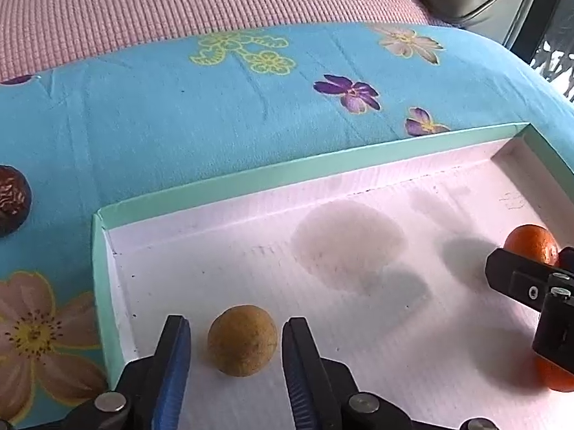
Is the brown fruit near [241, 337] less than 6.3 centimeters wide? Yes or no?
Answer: Yes.
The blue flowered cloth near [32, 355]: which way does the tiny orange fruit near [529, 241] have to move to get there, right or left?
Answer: Left.
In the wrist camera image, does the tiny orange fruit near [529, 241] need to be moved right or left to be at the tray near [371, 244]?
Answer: Left.
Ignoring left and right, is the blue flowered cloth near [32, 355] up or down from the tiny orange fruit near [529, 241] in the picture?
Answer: Down.
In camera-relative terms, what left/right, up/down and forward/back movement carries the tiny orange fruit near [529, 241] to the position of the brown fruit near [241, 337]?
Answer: 14.7 centimeters left, 3.0 centimeters down, 2.8 centimeters back.
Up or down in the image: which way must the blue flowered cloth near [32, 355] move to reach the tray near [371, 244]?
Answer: Up.
